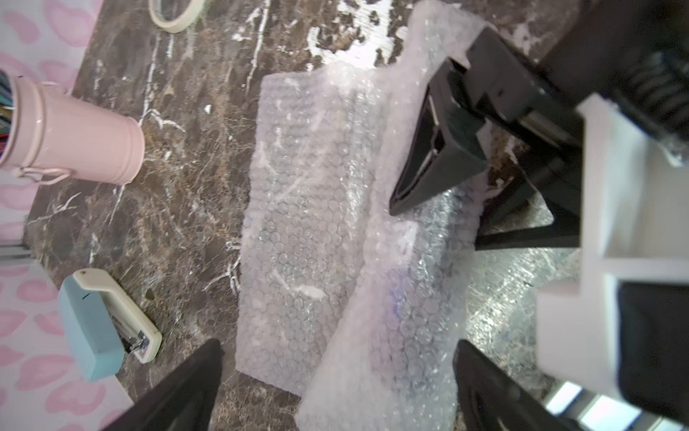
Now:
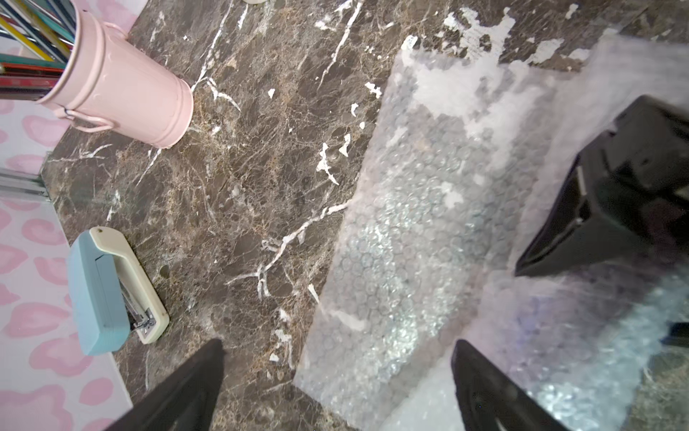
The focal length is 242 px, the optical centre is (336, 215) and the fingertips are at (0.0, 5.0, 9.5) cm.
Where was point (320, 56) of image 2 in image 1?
[242, 65]
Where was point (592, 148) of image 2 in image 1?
[439, 78]
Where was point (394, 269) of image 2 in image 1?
[339, 237]
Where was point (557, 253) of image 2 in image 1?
[420, 186]
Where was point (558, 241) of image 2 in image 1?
[420, 175]
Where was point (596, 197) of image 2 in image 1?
[447, 125]
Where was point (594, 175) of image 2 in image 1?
[444, 103]
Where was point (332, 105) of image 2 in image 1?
[260, 106]
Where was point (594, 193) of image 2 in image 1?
[445, 122]
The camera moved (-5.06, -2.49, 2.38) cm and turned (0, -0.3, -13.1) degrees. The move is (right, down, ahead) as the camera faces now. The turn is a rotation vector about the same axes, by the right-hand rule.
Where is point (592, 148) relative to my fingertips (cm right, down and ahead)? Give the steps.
In image 1: (439, 78)
Lens distortion: small
Corrected for the turn = (439, 78) rotated by (0, 0.3, 13.1) degrees = (469, 105)
Shift in x = 469 - 592 = -123 px
Pixels from centre = 469 - 336 = 133 px
Depth = (focal length * move right - pixels from centre * move ahead) / shift = (242 * (-5.06) - 133 * 2.38) / (-123) = (-1224.52 - 316.54) / (-123) = -1541.06 / (-123) = 12.5 cm
Right of the camera: about 13.3 cm
Down from the camera: about -3.2 cm
Offset = (right, down, depth) - fingertips = (13.3, -3.2, 12.5) - (0.0, 5.0, 9.5) = (13.3, -8.2, 3.0) cm
Would closing now pinch that exact spot? no
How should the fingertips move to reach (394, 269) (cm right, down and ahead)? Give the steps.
In image 1: (339, 237)
Lens distortion: small
Corrected for the turn = (339, 237) rotated by (0, 0.3, 13.1) degrees = (335, 237)
Shift in x = 335 - 394 = -59 px
Pixels from centre = 335 - 336 = -1 px
Depth = (focal length * move right - pixels from centre * move ahead) / shift = (242 * (-5.06) - (-1) * 2.38) / (-59) = (-1224.52 - (-2.38)) / (-59) = -1222.14 / (-59) = 20.7 cm
Right of the camera: about 4.9 cm
Down from the camera: about 4.4 cm
Offset = (right, down, depth) - fingertips = (4.9, 4.4, 20.7) - (0.0, 5.0, 9.5) = (4.9, -0.6, 11.2) cm
Would closing now pinch that exact spot? no
